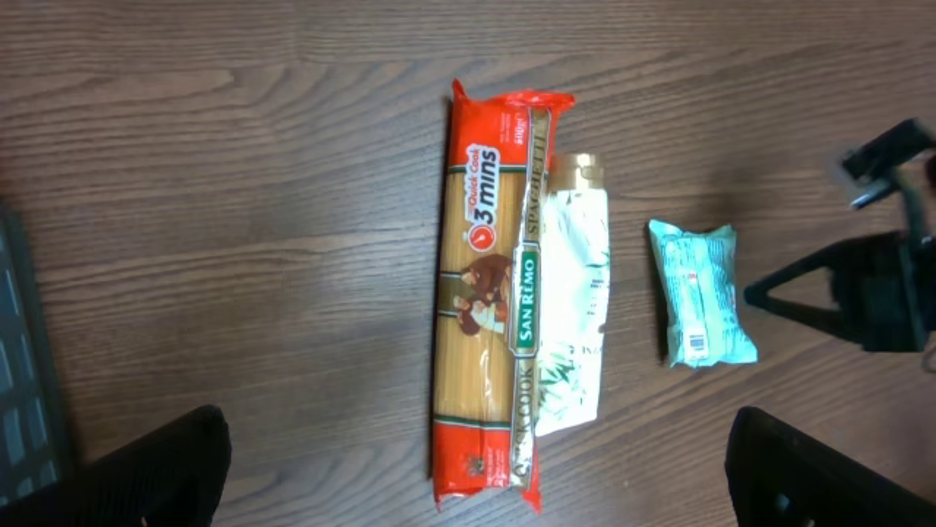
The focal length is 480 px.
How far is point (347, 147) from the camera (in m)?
0.349
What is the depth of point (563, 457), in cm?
39.1
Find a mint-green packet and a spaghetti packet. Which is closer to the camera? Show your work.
Mint-green packet: pixel (707, 337), depth ≈ 38.8 cm
Spaghetti packet: pixel (486, 395), depth ≈ 33.6 cm
Comparison: 33.6 < 38.8
Closer to the camera: spaghetti packet
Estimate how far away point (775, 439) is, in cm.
7.7
